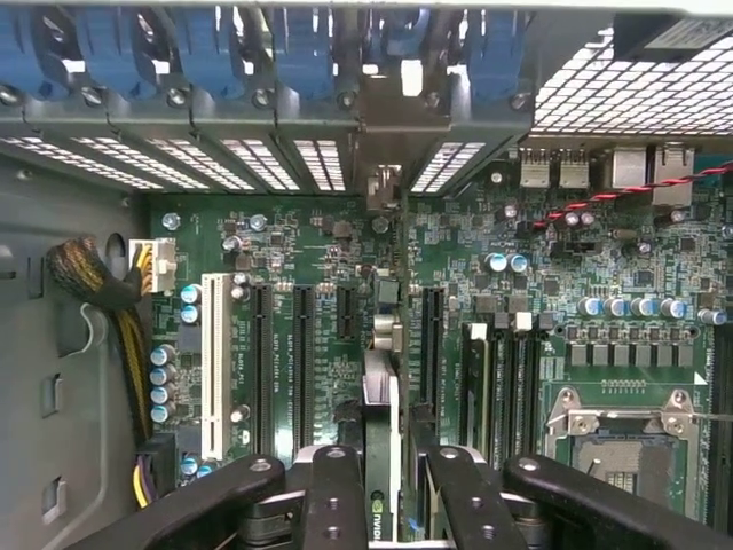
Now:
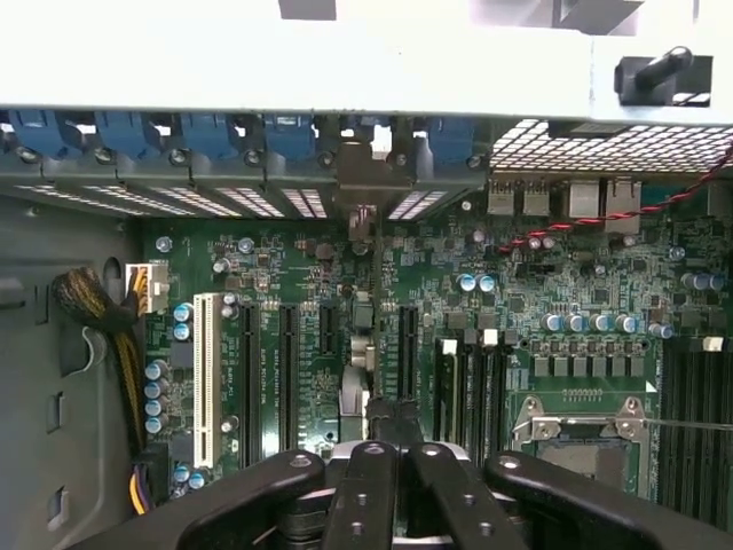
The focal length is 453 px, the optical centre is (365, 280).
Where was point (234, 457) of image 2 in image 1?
[244, 449]
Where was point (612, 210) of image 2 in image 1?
[661, 179]
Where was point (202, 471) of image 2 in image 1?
[210, 463]
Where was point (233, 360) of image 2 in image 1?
[243, 345]
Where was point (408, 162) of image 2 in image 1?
[441, 102]
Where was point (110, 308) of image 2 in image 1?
[109, 282]
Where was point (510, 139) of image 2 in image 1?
[554, 88]
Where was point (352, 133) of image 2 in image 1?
[376, 69]
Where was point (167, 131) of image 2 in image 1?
[165, 68]
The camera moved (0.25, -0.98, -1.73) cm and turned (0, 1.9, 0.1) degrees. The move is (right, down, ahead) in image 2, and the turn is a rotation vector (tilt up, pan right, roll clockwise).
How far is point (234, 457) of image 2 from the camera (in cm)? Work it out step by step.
Same point in image 1: (244, 449)
Lens distortion: small
Corrected for the turn = (244, 449) rotated by (0, -1.9, -0.1) degrees = (228, 451)
Disparity in x = 228 − 234 = -6 px, too small to triangulate
Depth ≈ 23.3 cm
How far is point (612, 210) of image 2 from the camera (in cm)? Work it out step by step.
Same point in image 1: (661, 179)
Lens distortion: small
Corrected for the turn = (661, 179) rotated by (0, -1.9, -0.1) degrees = (640, 181)
Disparity in y = 181 − 210 = -29 px
Pixels from centre = 181 − 280 = -99 px
Depth = (focal length × move down − pixels from centre × move ahead) / disparity = (453 × (-0.98) − (-99) × (-1.73)) / (-29) = (-443.94 − 171.27) / (-29) = -615.21 / (-29) = 21.2 cm
